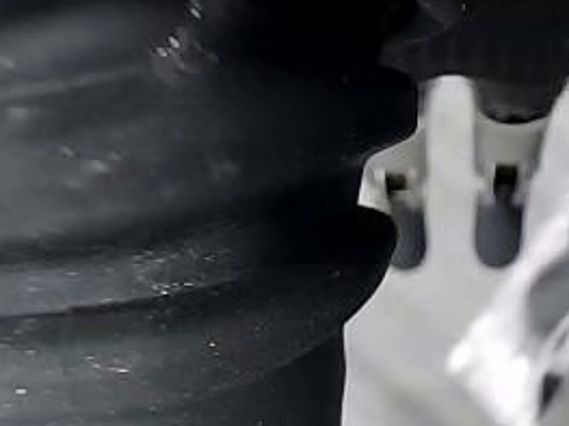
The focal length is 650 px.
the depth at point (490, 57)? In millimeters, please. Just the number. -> 94
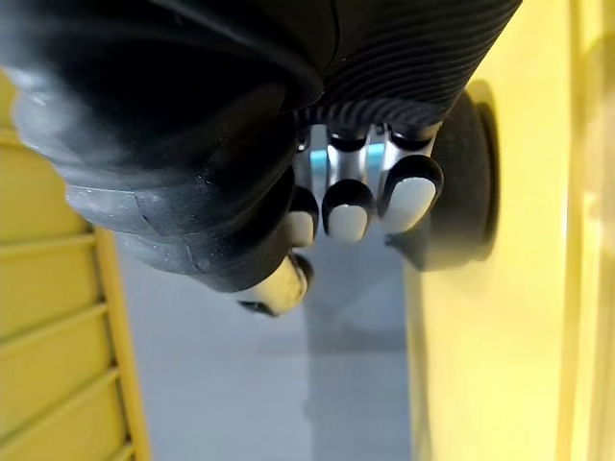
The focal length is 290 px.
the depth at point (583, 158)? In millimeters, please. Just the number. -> 144
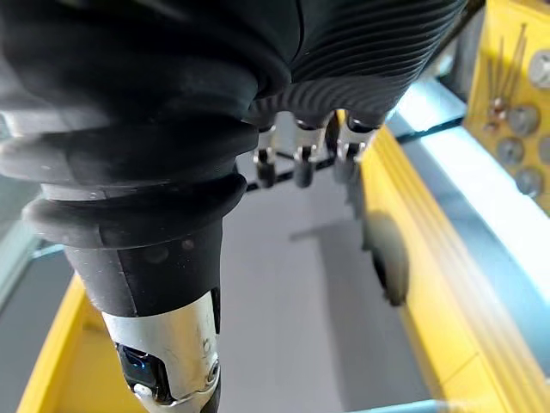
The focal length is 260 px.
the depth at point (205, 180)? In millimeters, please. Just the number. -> 62
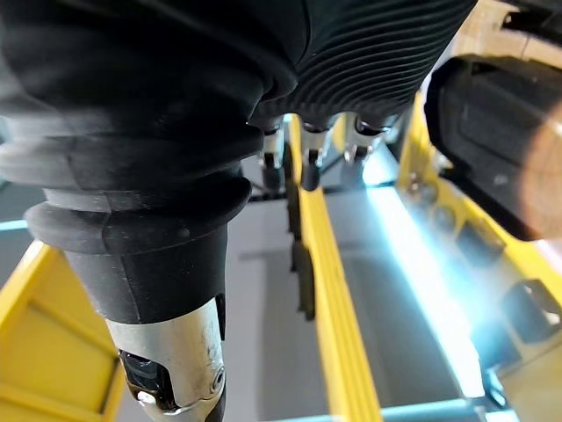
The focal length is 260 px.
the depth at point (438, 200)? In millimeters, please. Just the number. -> 890
